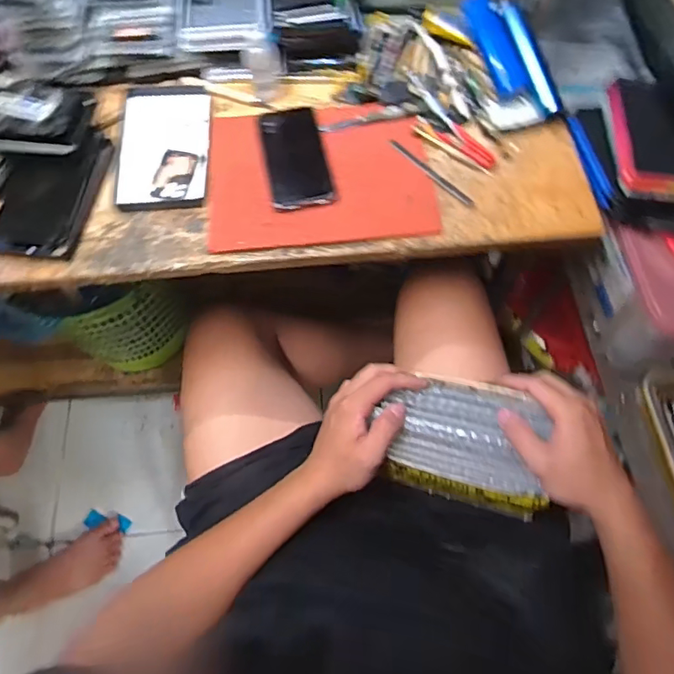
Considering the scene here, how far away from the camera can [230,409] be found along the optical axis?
0.676 metres

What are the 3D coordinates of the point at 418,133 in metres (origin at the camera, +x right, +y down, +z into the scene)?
(0.097, -0.243, 0.632)

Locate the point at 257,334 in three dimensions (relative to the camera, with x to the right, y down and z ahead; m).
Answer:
(-0.121, -0.004, 0.806)

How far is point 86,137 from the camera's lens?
0.621 m

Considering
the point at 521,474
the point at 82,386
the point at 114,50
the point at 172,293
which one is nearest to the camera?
the point at 521,474

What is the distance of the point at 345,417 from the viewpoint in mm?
510

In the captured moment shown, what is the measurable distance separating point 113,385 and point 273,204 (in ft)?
2.321

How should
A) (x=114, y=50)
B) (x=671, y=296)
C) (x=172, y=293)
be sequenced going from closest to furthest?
(x=671, y=296)
(x=114, y=50)
(x=172, y=293)

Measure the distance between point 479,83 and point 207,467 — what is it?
58.6 centimetres

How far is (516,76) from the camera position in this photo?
63.7 cm

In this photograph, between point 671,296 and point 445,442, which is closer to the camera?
point 445,442

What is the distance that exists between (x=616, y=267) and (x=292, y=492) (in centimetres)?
46.0

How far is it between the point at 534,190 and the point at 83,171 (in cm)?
51.3

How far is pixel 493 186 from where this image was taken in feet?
1.956

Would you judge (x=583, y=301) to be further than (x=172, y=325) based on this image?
No

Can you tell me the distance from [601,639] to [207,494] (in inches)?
16.65

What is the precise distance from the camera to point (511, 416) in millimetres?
488

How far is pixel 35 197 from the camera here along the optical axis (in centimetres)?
59.5

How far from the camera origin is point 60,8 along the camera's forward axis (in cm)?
60.7

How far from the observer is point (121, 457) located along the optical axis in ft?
3.859

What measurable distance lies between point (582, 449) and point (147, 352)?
32.76 inches

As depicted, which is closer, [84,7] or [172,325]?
[84,7]

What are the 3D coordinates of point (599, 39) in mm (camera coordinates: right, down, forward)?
(401, -454, 811)
